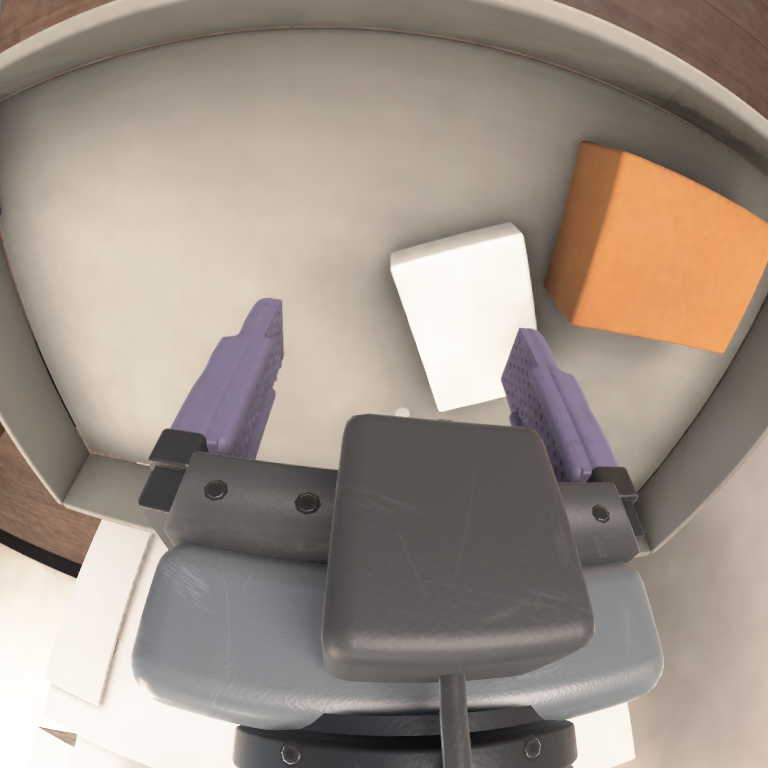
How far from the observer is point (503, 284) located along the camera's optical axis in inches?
6.46

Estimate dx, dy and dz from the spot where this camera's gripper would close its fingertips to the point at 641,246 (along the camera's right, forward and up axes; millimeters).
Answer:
(99, -30, 38)

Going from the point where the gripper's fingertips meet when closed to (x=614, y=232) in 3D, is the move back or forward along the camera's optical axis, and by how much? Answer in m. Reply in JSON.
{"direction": "back", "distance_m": 0.032}

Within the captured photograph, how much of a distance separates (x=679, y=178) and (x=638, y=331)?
7.3cm

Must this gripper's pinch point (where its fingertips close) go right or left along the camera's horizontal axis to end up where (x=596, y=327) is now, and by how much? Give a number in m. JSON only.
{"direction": "right", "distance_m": 0.088}

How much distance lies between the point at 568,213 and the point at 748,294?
109 millimetres

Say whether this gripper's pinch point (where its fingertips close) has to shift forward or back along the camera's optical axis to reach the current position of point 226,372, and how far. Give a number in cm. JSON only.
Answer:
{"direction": "back", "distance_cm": 5.0}

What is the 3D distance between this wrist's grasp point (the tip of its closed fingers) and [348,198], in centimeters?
6.9

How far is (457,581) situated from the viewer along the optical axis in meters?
0.038

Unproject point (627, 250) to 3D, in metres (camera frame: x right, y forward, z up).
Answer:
(0.098, 0.129, 0.054)

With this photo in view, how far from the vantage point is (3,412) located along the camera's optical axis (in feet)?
0.583

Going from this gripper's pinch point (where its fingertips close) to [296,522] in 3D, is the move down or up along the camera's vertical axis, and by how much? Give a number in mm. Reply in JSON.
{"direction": "down", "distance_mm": 42}

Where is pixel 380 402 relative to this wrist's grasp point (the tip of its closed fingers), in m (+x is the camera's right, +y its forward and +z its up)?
(-0.008, 0.080, -0.029)

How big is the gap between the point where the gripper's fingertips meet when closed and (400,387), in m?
0.075

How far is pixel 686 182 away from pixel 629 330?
0.073 m

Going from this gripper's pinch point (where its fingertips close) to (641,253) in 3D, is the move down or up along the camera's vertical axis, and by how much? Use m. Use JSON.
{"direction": "up", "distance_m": 0.036}

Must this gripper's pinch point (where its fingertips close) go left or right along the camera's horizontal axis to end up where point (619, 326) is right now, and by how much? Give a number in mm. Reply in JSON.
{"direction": "right", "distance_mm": 100}

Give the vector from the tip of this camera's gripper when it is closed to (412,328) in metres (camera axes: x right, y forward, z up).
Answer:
(0.007, 0.024, 0.008)

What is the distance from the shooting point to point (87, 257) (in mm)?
172

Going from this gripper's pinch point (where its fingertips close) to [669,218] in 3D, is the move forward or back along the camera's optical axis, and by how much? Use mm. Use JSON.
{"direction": "back", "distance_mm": 39}
